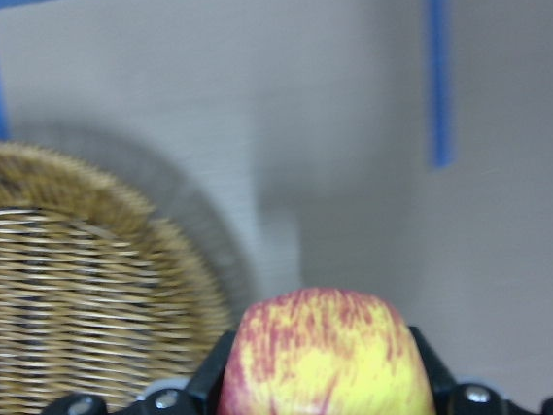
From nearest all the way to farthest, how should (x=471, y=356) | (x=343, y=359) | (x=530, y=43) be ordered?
(x=343, y=359) → (x=530, y=43) → (x=471, y=356)

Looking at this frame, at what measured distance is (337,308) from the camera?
13.4 centimetres

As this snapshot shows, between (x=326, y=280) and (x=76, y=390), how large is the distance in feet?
0.535

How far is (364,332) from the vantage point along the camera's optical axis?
12.5 centimetres

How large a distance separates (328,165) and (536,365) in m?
0.165

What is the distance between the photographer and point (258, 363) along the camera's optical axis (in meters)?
0.121

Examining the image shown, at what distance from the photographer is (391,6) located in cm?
23.6

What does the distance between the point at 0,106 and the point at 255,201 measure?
0.511ft

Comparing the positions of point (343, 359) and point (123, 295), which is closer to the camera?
point (343, 359)

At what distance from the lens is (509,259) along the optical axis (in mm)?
249

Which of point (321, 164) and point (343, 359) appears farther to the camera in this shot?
point (321, 164)

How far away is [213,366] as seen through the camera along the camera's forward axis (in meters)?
0.129

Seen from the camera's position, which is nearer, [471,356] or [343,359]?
[343,359]

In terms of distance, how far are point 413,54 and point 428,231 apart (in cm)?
9.6

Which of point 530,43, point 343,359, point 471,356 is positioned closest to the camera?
point 343,359

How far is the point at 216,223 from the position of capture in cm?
25.7

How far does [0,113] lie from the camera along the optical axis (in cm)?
25.6

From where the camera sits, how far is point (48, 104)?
254 mm

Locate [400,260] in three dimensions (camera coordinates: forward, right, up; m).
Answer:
(0.253, 0.070, -0.030)

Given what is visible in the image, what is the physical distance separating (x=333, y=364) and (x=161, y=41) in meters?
0.201

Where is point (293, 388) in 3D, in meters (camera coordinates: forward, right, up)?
(0.113, 0.004, -0.045)

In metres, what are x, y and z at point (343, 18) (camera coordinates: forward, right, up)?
(0.238, 0.036, 0.100)

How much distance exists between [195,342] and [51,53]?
18.1 centimetres
